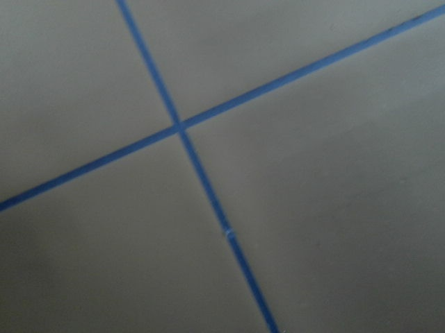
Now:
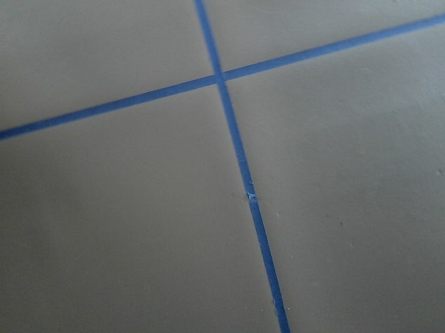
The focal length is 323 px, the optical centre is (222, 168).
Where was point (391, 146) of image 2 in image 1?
[351, 164]
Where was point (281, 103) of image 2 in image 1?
[242, 141]
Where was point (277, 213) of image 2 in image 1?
[255, 244]
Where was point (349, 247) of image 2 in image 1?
[328, 265]
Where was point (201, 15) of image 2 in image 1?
[153, 72]
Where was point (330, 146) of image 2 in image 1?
[294, 173]
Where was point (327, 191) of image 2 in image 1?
[298, 216]
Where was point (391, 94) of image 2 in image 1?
[343, 115]
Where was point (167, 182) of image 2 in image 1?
[147, 232]
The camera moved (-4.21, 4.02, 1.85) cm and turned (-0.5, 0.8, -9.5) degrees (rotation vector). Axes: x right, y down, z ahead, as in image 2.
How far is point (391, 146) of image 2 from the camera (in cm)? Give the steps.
In image 1: (351, 164)
Lens distortion: small
With the camera's turn undone = (351, 164) rotated by (0.5, -0.8, 9.5) degrees = (345, 182)
Parallax in x = 345 − 391 = -46 px
Pixels from centre = 345 − 222 = 123 px
Depth = (focal length × move right − pixels from centre × move ahead) ÷ parallax = (323 × (-4.21) − 123 × 1.85) ÷ (-46) = (-1359.83 − 227.55) ÷ (-46) = -1587.38 ÷ (-46) = 34.5 cm
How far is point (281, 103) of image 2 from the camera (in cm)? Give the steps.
In image 1: (242, 141)
Lens distortion: small
With the camera's turn undone = (242, 141) rotated by (0.5, -0.8, 9.5) degrees = (242, 141)
Parallax in x = 242 − 281 = -39 px
Pixels from centre = 242 − 222 = 20 px
Depth = (focal length × move right − pixels from centre × move ahead) ÷ parallax = (323 × (-4.21) − 20 × 1.85) ÷ (-39) = (-1359.83 − 37) ÷ (-39) = -1396.83 ÷ (-39) = 35.8 cm
